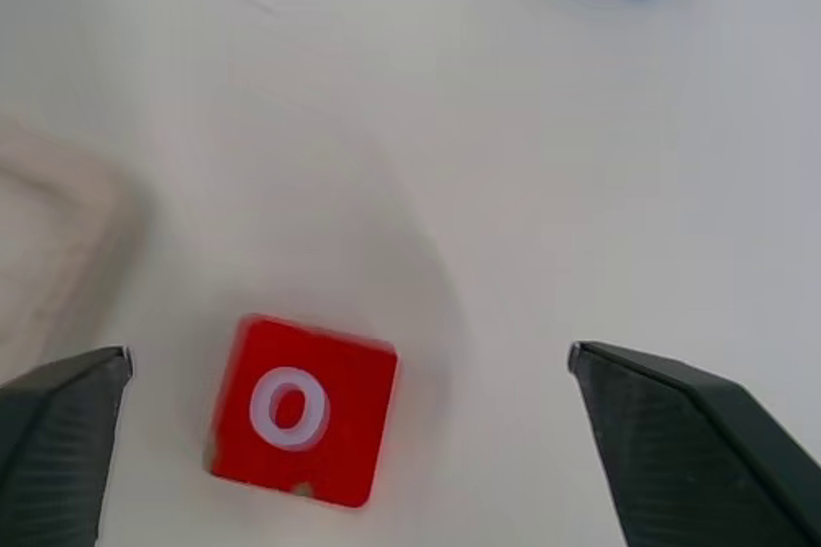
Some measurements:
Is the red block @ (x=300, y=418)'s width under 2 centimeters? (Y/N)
N
